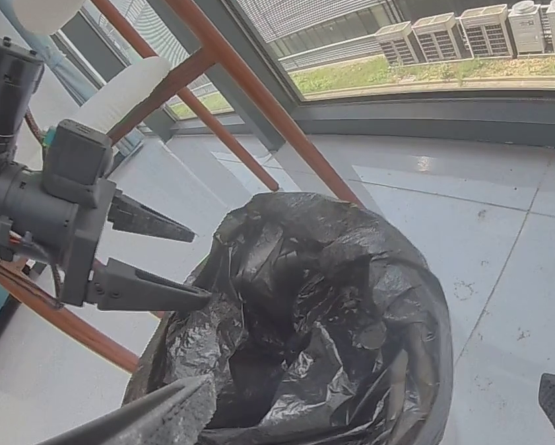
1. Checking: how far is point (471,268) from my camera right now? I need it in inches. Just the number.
16.5
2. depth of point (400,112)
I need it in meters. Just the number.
0.681
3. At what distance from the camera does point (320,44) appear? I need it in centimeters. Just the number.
80.3
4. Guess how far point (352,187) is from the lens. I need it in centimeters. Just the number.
71.1
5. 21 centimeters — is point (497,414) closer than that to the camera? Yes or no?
no
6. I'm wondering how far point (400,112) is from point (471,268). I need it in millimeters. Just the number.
403
